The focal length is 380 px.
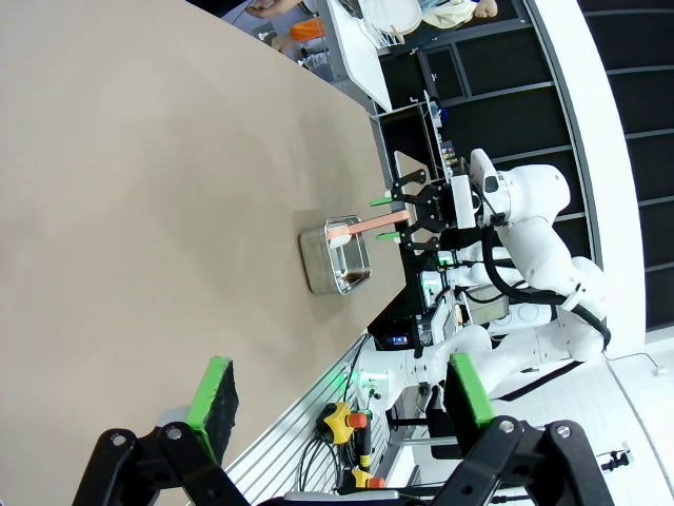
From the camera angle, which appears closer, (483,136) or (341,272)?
(341,272)

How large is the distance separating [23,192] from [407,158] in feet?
7.266

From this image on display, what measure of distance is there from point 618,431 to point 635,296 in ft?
6.949

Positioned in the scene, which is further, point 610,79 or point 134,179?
point 610,79

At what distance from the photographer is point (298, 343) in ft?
1.845

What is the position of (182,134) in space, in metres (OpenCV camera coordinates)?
(-0.177, -0.144, 0.403)

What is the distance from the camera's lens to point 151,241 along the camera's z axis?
34.3 centimetres

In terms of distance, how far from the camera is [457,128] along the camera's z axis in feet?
14.391

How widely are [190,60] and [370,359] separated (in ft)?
3.056

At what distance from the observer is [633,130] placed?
11.482 ft

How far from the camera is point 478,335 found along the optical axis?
0.977 metres

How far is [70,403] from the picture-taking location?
0.230m

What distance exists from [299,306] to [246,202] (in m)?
0.181

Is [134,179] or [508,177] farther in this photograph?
[508,177]

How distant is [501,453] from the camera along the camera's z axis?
0.087m

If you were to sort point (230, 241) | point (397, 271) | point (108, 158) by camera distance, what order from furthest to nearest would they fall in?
point (397, 271) → point (230, 241) → point (108, 158)

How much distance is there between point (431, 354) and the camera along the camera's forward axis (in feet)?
3.388

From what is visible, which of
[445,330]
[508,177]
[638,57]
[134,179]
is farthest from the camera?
[638,57]

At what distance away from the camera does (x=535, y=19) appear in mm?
3640

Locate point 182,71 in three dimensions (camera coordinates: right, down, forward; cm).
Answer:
(-19.1, -23.4, 41.1)

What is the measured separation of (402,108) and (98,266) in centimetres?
439.9

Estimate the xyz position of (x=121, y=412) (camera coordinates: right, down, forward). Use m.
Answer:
(-0.183, 0.131, 0.273)

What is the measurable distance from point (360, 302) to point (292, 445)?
0.343 metres
